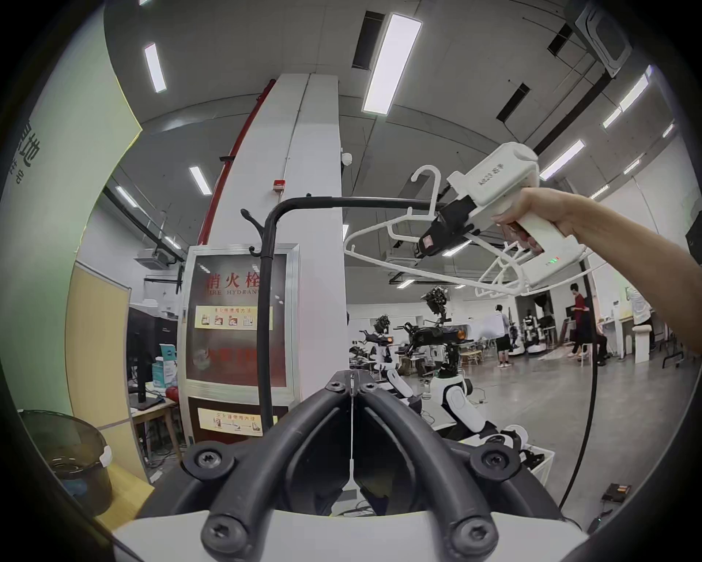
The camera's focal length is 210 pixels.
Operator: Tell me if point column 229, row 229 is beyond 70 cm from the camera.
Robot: Yes.
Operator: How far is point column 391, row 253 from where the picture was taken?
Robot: 569 cm.
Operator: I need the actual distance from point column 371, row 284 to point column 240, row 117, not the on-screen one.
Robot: 536 cm.
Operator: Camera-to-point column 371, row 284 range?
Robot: 621 cm.
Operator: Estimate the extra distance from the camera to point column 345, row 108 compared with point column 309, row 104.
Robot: 79 cm.
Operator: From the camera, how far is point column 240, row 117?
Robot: 251 cm.
